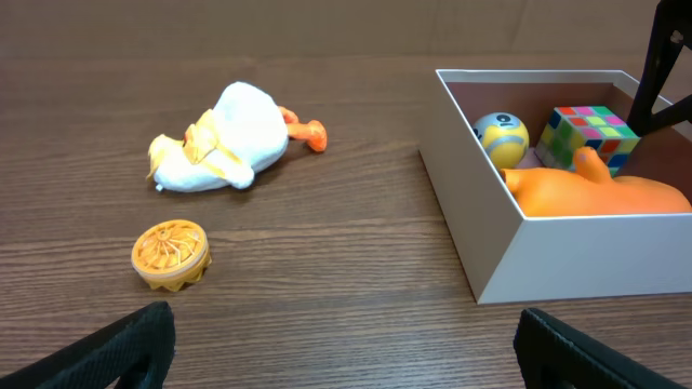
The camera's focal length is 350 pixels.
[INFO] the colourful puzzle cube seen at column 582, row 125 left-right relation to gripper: Right
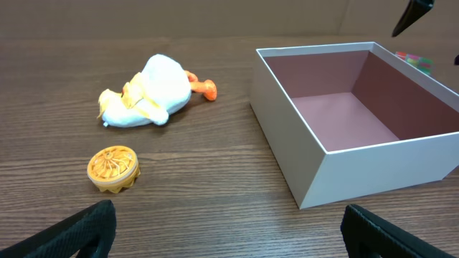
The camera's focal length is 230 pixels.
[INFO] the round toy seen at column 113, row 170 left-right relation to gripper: Left
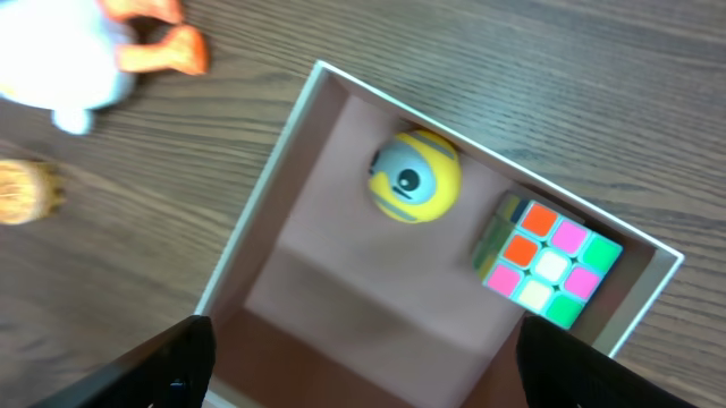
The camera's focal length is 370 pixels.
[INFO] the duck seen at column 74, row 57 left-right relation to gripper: Left
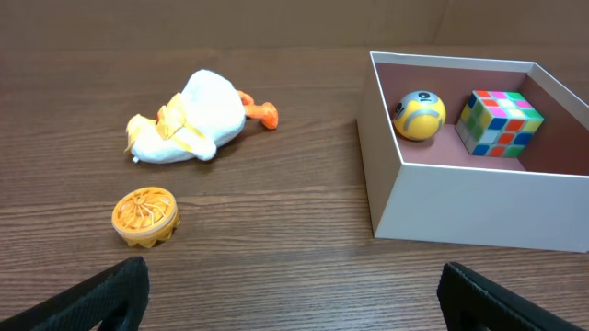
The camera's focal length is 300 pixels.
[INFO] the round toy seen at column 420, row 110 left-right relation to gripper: Right
